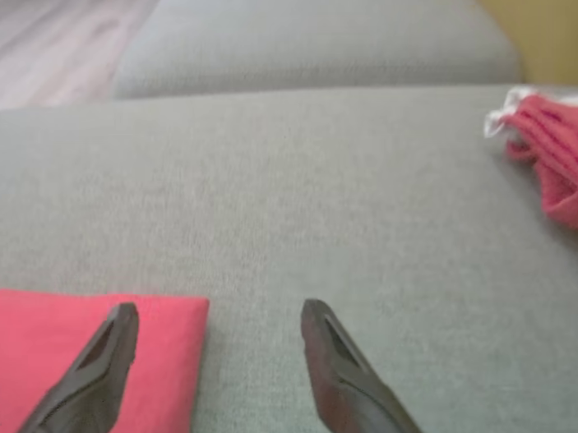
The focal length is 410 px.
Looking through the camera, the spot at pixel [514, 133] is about 29.2 centimeters away.
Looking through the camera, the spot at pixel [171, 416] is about 14.1 centimeters away.
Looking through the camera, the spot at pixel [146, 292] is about 20.4 centimeters away.
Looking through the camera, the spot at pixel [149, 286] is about 20.7 centimeters away.
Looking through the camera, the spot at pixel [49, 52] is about 164.3 centimeters away.
